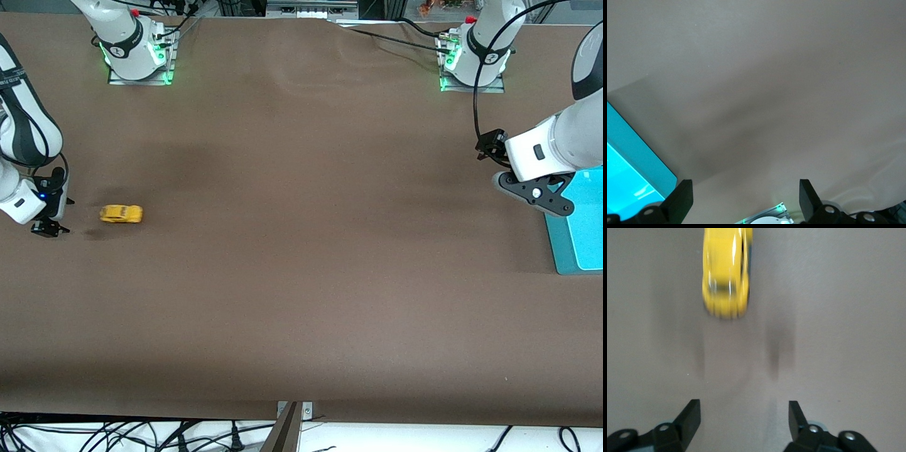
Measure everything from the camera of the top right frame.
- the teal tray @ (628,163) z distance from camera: 39.6 centimetres
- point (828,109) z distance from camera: 54.1 centimetres
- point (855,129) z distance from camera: 58.3 centimetres
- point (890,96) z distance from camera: 55.7 centimetres
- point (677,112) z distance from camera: 47.6 centimetres
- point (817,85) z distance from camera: 50.8 centimetres
